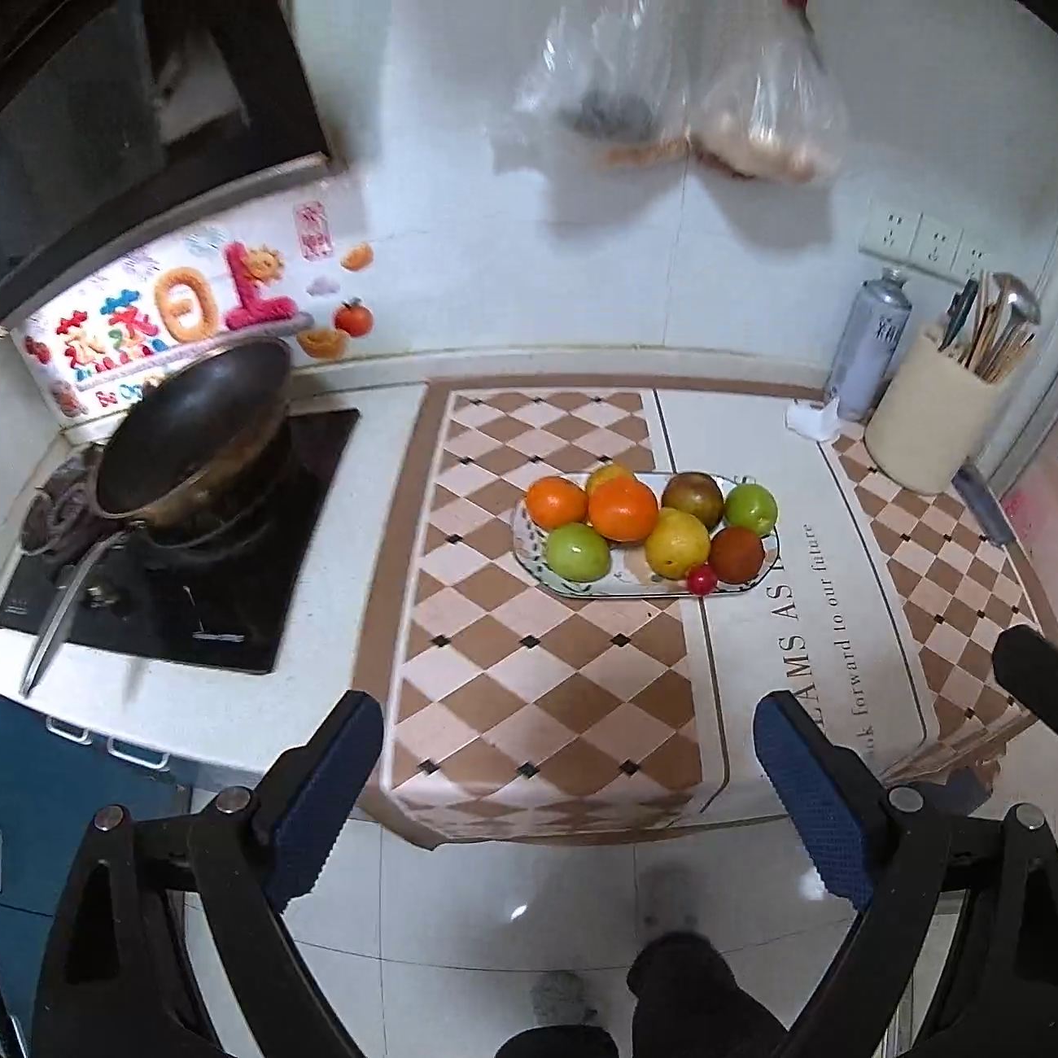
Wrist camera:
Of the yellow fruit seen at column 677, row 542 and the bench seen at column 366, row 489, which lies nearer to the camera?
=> yellow fruit
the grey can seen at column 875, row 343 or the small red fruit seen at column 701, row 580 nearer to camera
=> small red fruit
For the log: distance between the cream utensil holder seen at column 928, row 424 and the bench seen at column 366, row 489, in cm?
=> 71.6
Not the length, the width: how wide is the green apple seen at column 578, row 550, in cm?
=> 6.0
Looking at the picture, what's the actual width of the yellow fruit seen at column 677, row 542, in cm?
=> 5.9
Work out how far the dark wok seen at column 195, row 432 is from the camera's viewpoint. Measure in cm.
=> 52.8
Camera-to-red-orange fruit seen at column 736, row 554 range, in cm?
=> 44.5
